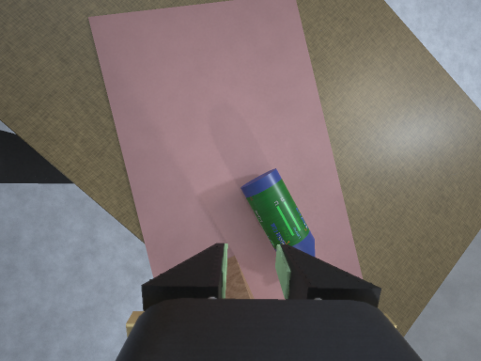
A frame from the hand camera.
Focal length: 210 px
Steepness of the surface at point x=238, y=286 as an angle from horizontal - 90 deg
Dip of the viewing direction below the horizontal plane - 82 deg
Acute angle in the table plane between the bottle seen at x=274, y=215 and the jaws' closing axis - 59 deg
